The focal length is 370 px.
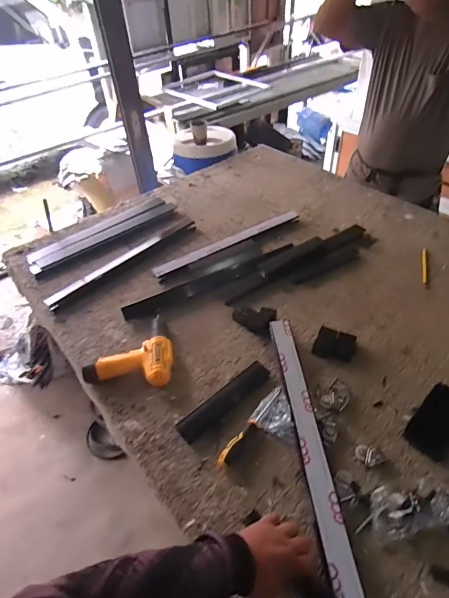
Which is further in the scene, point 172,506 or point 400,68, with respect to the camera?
point 400,68

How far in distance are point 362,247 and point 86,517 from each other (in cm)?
146.6

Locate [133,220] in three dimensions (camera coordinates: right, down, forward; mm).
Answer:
(-330, -285, 1329)

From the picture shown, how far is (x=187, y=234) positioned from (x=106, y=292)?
34.6 centimetres

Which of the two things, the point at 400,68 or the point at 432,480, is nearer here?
the point at 432,480

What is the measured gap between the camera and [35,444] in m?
1.578

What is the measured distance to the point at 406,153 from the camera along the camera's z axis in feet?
4.166

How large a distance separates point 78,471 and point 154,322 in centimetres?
98.9

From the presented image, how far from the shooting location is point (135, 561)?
1.447ft

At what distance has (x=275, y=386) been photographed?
0.803 metres

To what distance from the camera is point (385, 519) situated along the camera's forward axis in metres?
0.613

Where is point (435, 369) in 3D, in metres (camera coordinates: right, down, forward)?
(0.476, 0.158, 0.822)

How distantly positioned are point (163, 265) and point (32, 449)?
1.081 meters

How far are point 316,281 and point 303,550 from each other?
68.4cm

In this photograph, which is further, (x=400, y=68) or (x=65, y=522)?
(x=65, y=522)

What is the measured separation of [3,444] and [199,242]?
1248 millimetres

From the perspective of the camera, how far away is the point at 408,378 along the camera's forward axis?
0.808 m

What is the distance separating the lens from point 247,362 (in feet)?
2.847

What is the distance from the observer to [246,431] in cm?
72.9

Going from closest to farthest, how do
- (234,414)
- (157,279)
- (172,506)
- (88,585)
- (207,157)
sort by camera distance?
(88,585) → (172,506) → (234,414) → (157,279) → (207,157)

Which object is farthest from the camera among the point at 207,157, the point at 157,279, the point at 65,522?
the point at 207,157

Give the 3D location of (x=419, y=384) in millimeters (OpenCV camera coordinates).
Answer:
(424, 187, 794)

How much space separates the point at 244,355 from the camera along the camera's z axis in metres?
0.881
